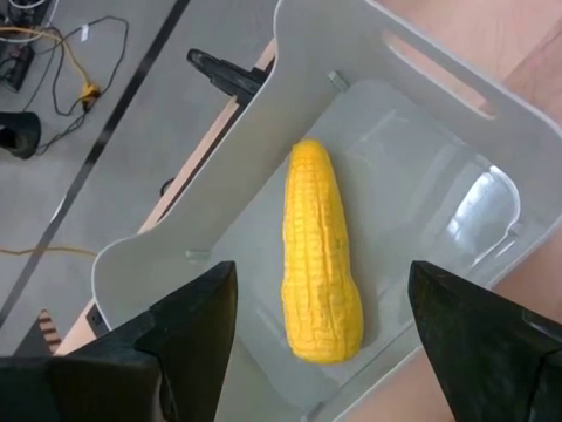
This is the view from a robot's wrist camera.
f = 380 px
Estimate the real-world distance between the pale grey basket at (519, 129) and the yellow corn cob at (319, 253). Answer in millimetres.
My estimate is 104 mm.
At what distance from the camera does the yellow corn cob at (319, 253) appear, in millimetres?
I'd say 196 mm.
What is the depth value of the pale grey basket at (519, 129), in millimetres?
Estimated at 131 mm.
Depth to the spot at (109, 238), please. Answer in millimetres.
Close to 1661 mm.
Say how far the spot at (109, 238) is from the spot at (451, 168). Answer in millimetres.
About 1690 mm, straight-line.
